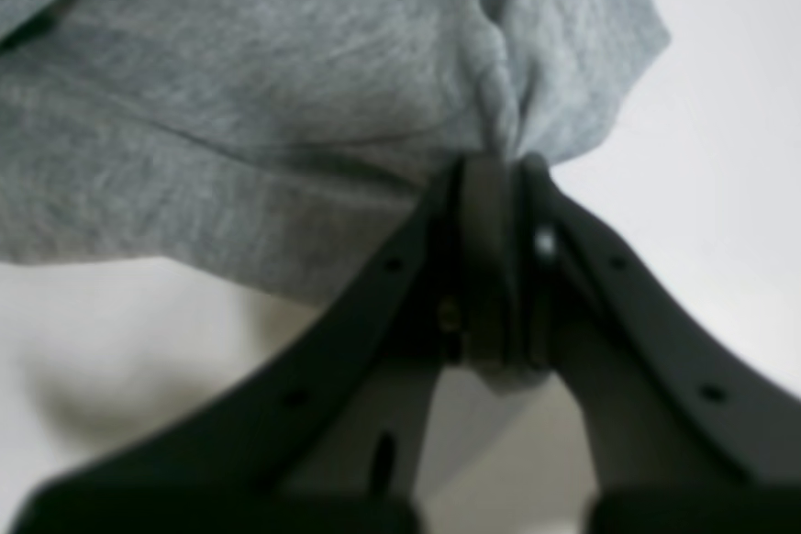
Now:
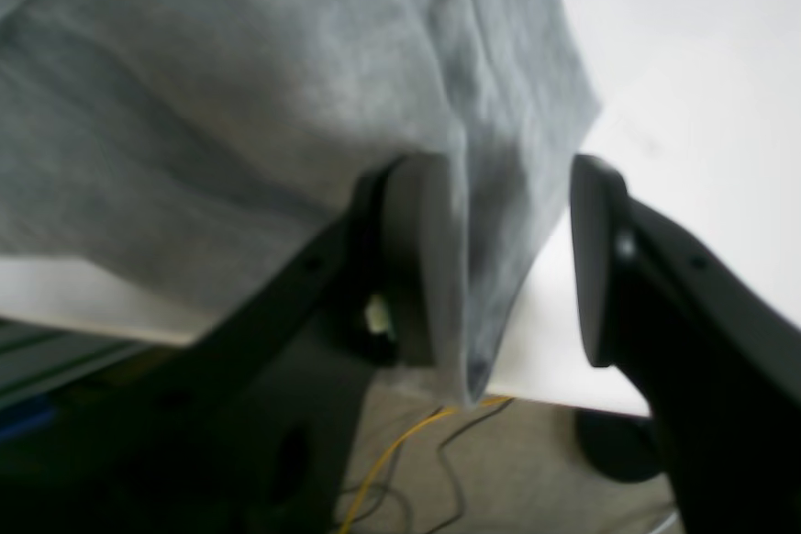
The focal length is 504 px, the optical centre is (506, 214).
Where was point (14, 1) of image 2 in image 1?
moved
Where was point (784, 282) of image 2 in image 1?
out of view
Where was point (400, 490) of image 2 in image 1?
out of view
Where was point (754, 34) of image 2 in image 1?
out of view
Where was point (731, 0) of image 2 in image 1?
out of view
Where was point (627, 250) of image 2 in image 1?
on the gripper
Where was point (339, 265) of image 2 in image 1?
on the gripper
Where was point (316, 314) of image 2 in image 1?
on the gripper
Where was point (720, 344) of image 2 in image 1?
on the gripper
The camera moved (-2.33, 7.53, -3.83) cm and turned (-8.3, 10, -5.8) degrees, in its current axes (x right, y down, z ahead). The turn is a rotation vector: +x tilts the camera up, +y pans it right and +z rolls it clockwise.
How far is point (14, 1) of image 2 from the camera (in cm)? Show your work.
Same point in image 1: it moved, so can't triangulate
Depth ~ 11.7 cm
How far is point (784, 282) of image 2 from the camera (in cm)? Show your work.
Same point in image 1: out of view, so can't triangulate
Depth ~ 16.8 cm
